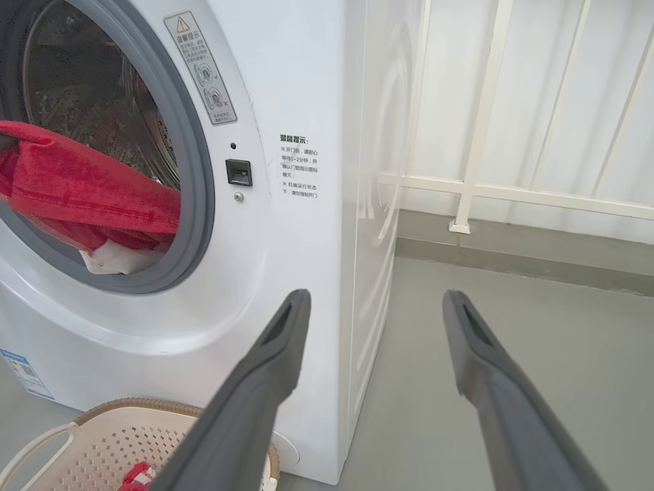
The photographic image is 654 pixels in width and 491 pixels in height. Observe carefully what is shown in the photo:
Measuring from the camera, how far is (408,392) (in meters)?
0.661

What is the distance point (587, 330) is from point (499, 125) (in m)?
0.733

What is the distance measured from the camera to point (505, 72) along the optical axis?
1.076 metres

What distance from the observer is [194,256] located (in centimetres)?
38.0

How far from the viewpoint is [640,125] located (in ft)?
3.171

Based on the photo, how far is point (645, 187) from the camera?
1.015 meters

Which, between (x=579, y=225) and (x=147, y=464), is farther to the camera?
(x=579, y=225)

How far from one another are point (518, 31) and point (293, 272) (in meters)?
1.174

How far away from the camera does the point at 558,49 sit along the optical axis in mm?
1003

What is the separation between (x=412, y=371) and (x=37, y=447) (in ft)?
2.039

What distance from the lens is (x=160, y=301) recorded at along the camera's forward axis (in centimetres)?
43.3

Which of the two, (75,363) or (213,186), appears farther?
(75,363)

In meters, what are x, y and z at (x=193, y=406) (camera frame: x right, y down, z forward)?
(-0.192, 0.230, 0.480)

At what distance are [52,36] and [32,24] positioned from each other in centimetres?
14.7

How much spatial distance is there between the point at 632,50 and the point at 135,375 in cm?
149.2

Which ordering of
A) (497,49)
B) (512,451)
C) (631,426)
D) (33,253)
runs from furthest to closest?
(497,49) → (631,426) → (33,253) → (512,451)

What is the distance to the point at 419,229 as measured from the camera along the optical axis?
3.973 ft

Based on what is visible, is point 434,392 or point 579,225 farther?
point 579,225

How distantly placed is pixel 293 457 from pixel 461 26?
48.70 inches

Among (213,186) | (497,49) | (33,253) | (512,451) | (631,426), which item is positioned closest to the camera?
(512,451)

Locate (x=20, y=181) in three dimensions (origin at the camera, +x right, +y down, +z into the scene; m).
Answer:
(-0.240, -0.050, 0.285)

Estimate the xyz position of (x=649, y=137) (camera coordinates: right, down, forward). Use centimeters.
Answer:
(103.5, -35.6, 96.9)

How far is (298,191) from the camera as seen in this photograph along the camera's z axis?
28.4 cm
